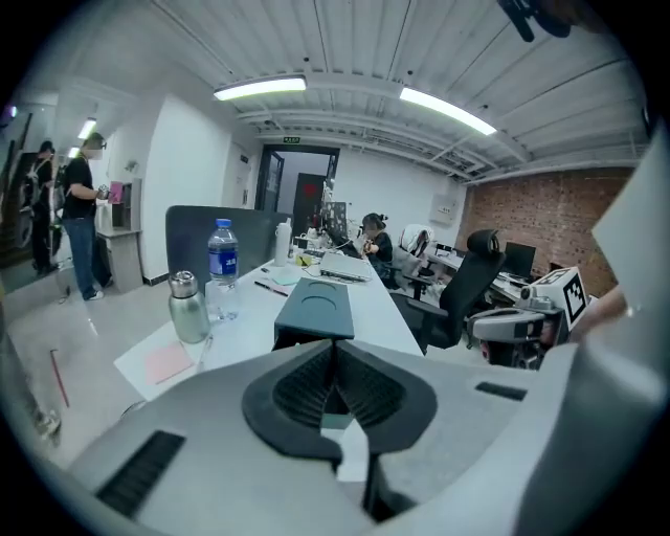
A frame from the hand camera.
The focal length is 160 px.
Measured from the camera, the green box near column 314, row 309 is 337 millimeters away.
Measured from the camera, the surface at column 376, row 360 is 77 millimeters away.
Measured from the camera, the surface at column 338, row 157 is 3236 millimeters away.
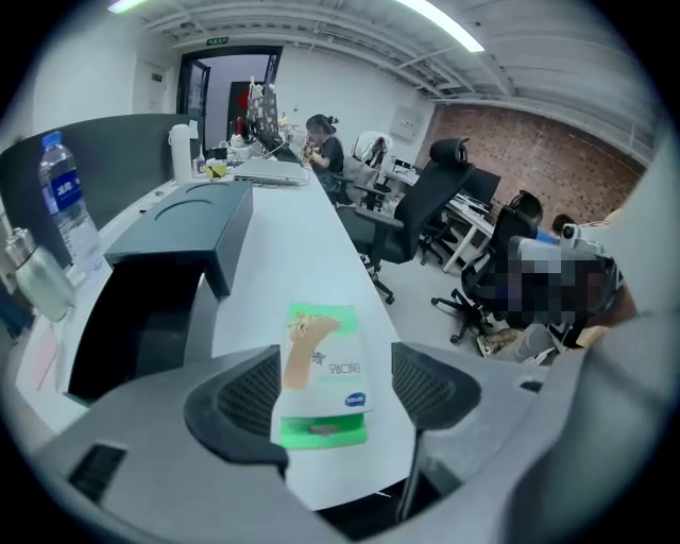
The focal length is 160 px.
Measured from the camera, the surface at column 332, row 302 is 199 millimeters away.
Measured from the camera, the surface at column 443, row 257 is 2122 millimeters away.
Measured from the camera, the surface at column 428, row 138 is 2673 millimeters away.
